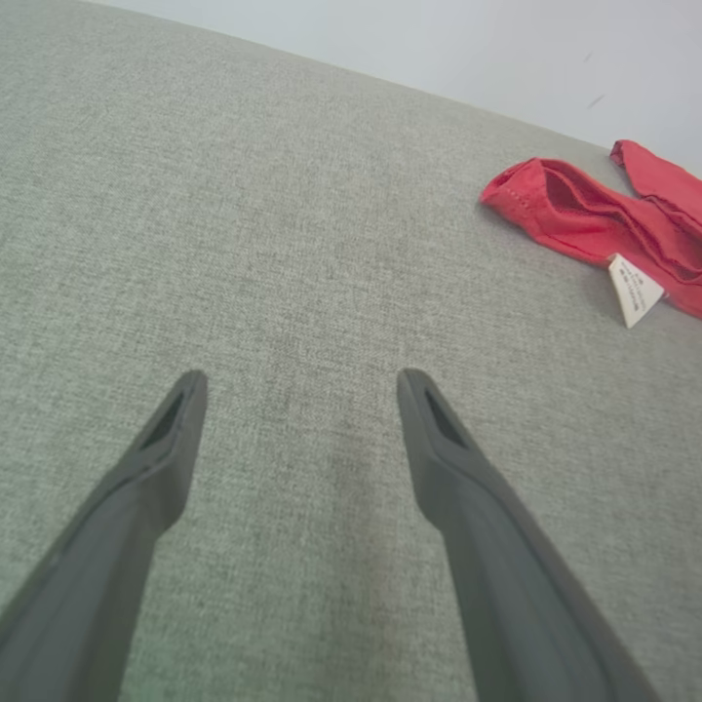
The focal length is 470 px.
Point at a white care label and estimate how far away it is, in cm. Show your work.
Location: (641, 291)
Edge pixels: (609, 272), (647, 310)
Size in the image = √((647 - 609)² + (310 - 272)²) = 54 px
Actual size ≈ 2.2 cm
Depth = focal length · actual size / size in the image = 470 · 2.2 / 54 = 19.1 cm
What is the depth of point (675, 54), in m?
0.468
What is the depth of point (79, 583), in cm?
6.2
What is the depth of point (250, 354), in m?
0.142
